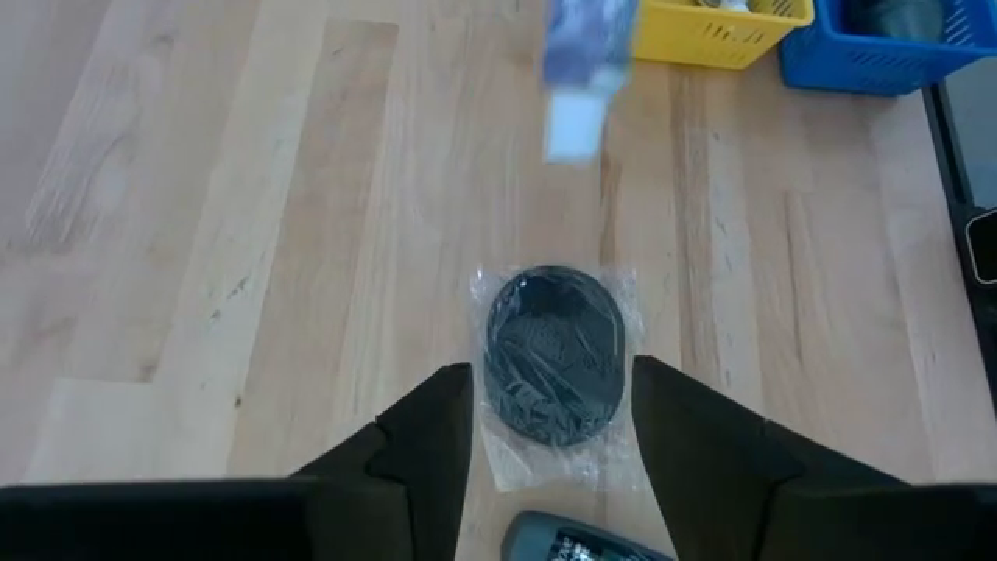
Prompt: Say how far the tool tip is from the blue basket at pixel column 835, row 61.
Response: 32 cm

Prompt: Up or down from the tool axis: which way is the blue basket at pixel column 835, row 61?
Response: up

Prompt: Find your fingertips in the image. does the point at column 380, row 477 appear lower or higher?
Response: lower

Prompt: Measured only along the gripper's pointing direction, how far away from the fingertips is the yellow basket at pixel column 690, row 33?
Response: 25 cm

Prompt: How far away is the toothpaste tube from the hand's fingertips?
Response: 10 cm

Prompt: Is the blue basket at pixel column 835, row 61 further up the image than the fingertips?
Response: yes

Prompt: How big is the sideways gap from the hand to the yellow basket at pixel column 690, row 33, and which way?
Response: right by 10 cm

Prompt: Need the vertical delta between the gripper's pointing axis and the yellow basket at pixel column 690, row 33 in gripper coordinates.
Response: up by 10 cm

